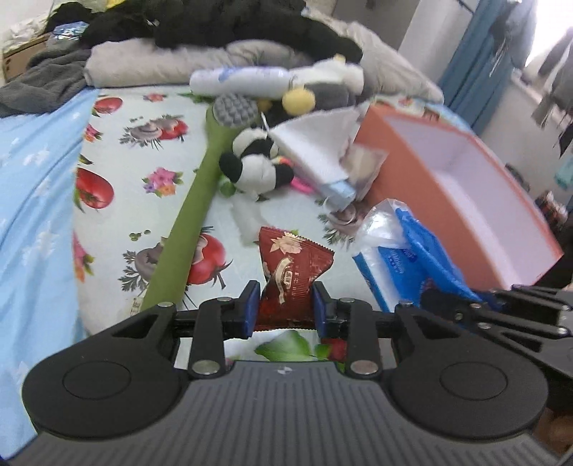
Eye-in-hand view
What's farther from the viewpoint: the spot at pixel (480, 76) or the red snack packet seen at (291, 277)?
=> spot at pixel (480, 76)
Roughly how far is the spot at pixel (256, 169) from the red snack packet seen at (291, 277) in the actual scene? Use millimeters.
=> 214
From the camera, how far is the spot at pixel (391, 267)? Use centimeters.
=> 18.4
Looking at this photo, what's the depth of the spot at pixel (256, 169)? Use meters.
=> 0.331
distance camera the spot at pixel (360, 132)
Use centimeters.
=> 41.0
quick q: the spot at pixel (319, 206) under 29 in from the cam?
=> Yep
